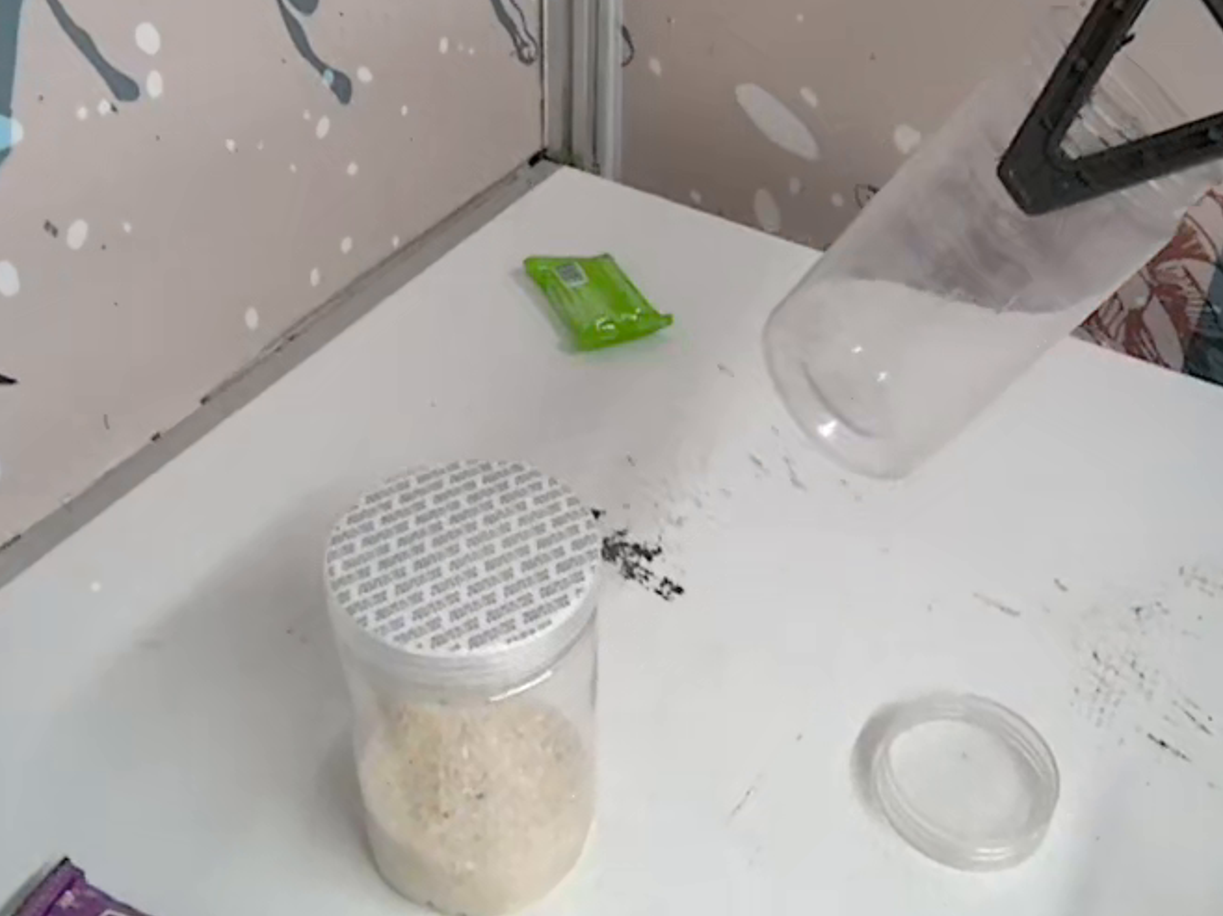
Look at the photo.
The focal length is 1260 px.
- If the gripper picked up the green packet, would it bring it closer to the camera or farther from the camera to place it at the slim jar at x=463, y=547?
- Closer
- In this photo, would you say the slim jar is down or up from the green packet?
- Down
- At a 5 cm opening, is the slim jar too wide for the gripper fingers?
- Yes
